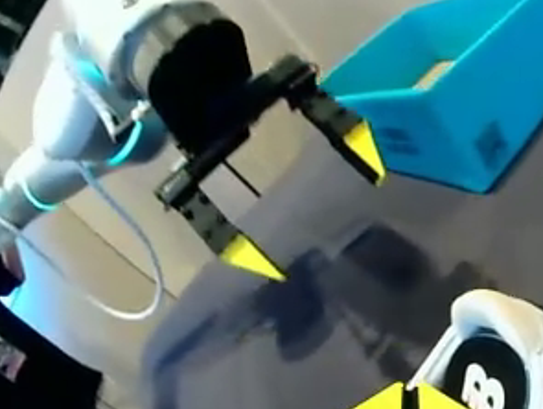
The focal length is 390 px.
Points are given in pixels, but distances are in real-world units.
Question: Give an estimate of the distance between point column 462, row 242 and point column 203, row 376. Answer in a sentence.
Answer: Point column 462, row 242 and point column 203, row 376 are 453 mm apart.

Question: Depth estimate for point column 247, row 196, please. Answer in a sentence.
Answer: Point column 247, row 196 appears at a camera distance of 1732 mm.

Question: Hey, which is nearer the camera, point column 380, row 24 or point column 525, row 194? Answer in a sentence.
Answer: Between point column 380, row 24 and point column 525, row 194, the one that comes first in depth is point column 525, row 194.

